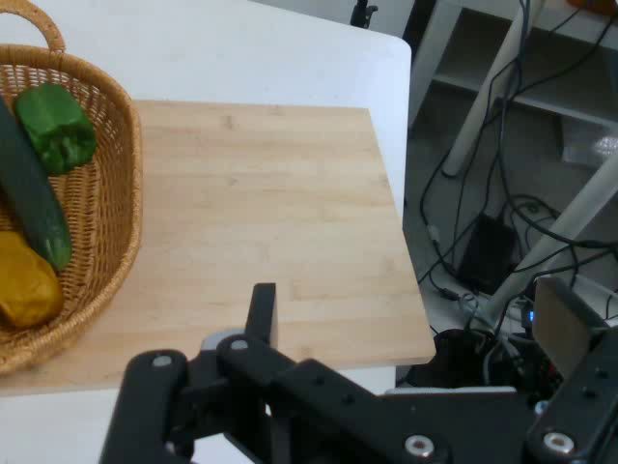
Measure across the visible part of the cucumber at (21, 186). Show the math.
True size: about 3.8 cm
Edges: (7, 194), (45, 175)
Apparent size = sqrt((45 - 7)^2 + (194 - 175)^2) = 42 px
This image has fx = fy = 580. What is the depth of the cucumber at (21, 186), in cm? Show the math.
Depth = focal length * true size / apparent size = 580 * 3.8 / 42 = 52.5 cm
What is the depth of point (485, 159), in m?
1.665
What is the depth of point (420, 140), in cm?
167.3
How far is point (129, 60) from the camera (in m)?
0.773
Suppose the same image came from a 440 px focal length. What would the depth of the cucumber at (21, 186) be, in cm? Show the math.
Depth = focal length * true size / apparent size = 440 * 3.8 / 42 = 39.8 cm
